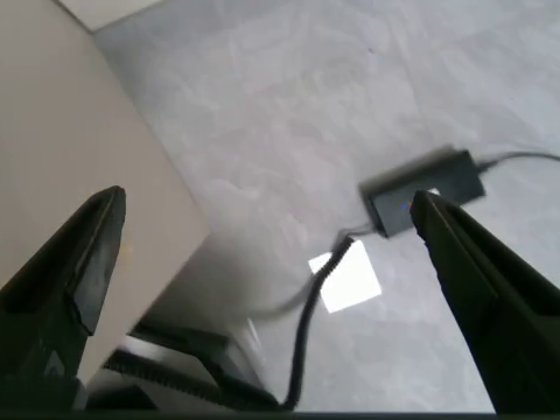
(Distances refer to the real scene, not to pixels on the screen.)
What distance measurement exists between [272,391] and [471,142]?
0.617 m

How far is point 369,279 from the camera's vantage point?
741 mm

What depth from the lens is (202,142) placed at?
2.285ft

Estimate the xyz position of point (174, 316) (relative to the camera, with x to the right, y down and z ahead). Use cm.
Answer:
(-20.6, 20.8, 72.8)

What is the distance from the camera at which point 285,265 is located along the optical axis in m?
0.727

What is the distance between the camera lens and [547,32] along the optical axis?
0.756 meters

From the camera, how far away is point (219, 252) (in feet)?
2.356

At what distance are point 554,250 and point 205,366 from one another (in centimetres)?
71.4

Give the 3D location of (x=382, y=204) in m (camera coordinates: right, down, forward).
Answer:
(0.176, -0.009, 0.689)

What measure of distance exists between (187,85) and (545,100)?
0.680 metres

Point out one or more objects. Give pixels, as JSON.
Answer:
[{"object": "cable", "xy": [310, 310]}]

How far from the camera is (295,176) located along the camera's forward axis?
2.311ft

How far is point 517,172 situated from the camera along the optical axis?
798 mm

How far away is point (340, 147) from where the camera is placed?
0.703m

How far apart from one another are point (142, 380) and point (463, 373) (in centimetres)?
63.8
